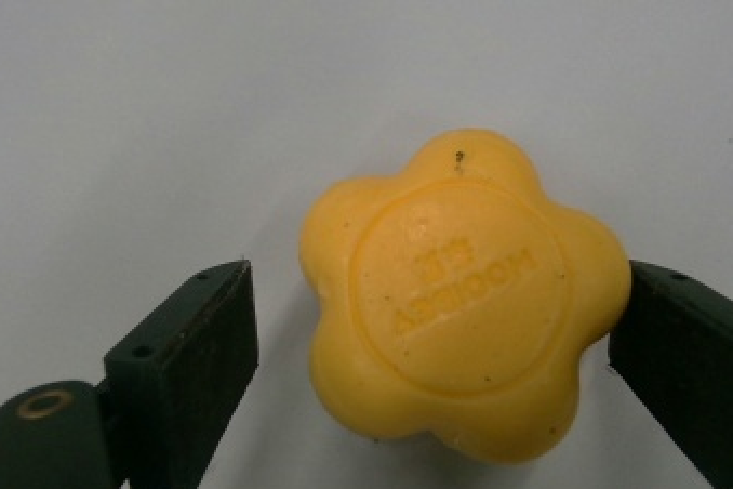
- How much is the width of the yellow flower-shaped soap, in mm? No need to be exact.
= 56
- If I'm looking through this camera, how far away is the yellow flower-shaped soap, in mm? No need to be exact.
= 84
